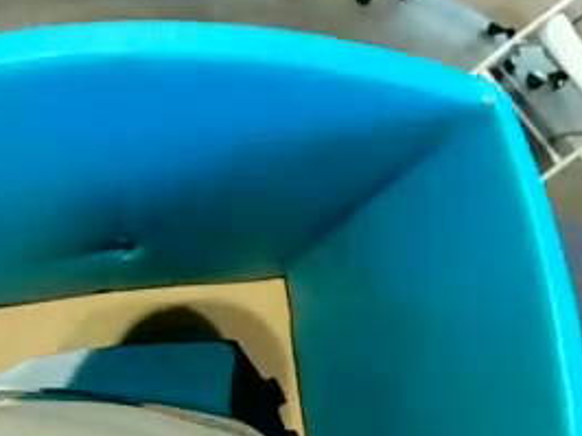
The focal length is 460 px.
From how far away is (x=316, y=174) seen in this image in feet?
0.370

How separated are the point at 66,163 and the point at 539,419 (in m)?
0.106

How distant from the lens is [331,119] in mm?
91

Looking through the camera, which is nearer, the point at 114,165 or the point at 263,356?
the point at 114,165

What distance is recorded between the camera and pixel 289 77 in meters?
0.077

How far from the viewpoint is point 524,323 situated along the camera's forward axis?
77mm

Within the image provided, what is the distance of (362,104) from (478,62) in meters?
1.837

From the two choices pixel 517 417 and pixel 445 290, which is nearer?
pixel 517 417

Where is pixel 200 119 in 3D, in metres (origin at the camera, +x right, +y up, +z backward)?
(-0.017, 0.019, -0.085)

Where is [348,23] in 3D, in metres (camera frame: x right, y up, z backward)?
(0.177, 0.681, -1.483)

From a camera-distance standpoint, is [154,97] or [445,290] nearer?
[154,97]

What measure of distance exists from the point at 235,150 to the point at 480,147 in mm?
50

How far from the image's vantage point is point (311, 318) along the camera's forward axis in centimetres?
17.1

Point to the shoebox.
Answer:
[176,375]

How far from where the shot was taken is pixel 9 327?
15.7cm

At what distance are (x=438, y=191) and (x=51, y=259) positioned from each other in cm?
11.3

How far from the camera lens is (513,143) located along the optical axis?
8.4 cm

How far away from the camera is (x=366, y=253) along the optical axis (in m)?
0.133
